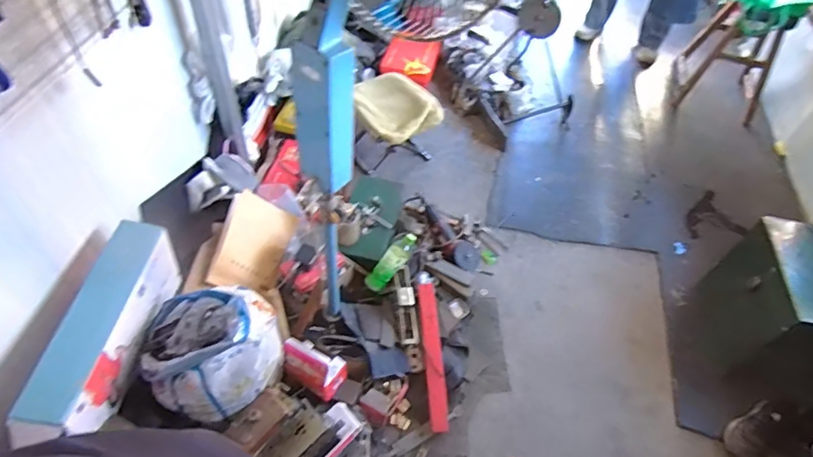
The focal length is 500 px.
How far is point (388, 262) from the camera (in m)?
1.426
